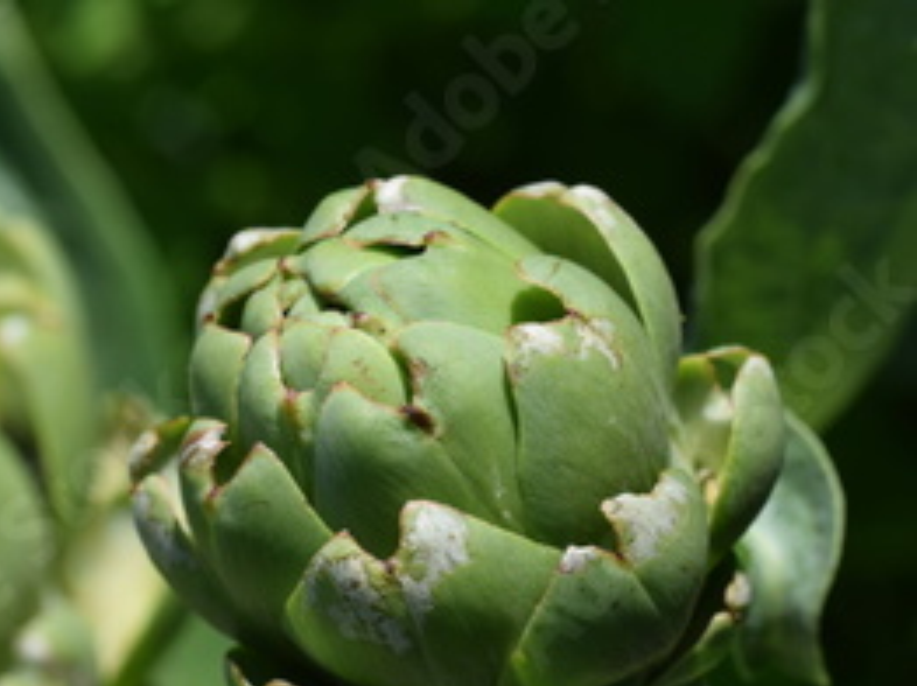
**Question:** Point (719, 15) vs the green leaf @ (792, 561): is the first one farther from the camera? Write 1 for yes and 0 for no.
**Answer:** 1

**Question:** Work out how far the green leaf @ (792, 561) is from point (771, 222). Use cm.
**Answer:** 5.1 centimeters

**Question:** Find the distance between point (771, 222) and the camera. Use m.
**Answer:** Depth: 0.454 meters.

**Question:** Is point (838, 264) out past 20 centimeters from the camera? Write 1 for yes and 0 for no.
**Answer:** 1

